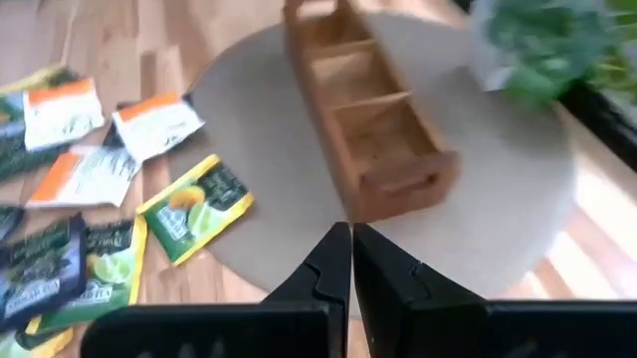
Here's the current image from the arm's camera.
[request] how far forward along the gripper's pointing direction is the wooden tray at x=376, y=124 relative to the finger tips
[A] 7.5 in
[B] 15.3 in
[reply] A
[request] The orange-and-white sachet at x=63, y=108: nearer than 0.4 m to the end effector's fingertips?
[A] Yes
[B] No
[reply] A
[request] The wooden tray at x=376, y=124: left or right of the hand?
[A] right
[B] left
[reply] A
